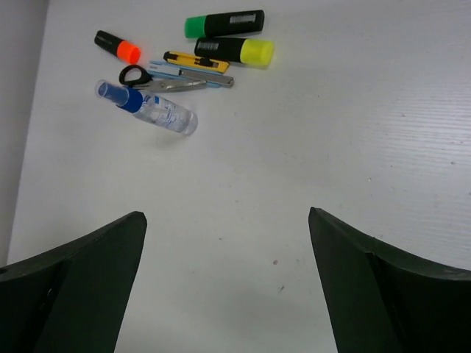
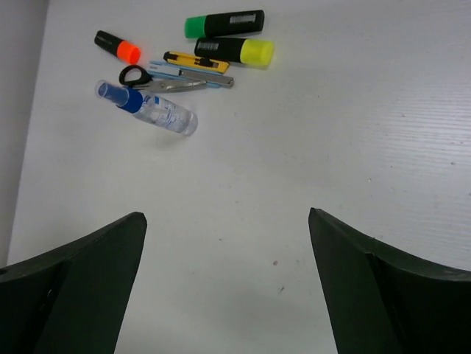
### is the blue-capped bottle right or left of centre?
left

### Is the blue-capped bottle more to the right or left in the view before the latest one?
left

